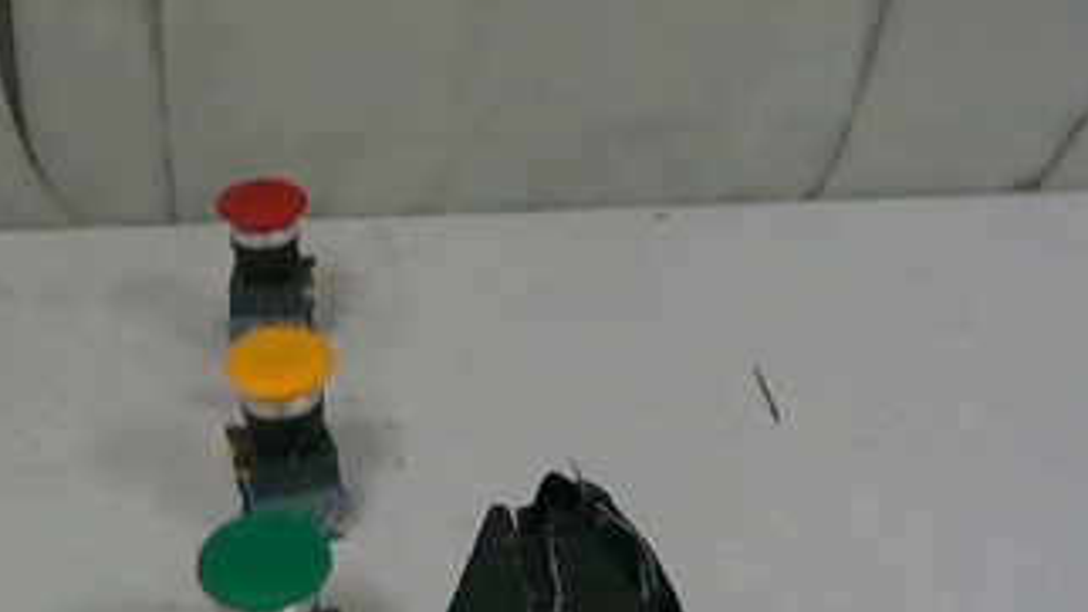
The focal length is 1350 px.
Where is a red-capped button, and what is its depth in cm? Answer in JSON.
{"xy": [255, 204], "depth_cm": 56.6}
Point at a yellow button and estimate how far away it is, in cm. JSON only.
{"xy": [278, 363], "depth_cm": 46.0}
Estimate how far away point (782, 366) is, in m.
0.580
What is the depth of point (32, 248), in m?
0.685
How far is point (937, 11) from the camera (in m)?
0.623
